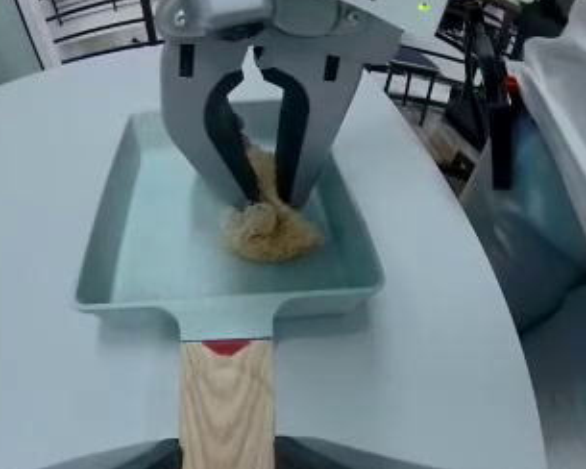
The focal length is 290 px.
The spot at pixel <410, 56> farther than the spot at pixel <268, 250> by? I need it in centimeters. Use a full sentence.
In this image, the spot at pixel <410, 56> is behind the spot at pixel <268, 250> by roughly 105.1cm.

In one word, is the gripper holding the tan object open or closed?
Closed

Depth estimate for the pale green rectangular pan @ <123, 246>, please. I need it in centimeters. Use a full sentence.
The distance between the camera and the pale green rectangular pan @ <123, 246> comes out to 16.7cm.

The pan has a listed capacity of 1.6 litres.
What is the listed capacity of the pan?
1.6 litres

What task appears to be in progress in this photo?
Scrubbing or cleaning a pan

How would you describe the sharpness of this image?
The image is somewhat soft and lacks fine detail.

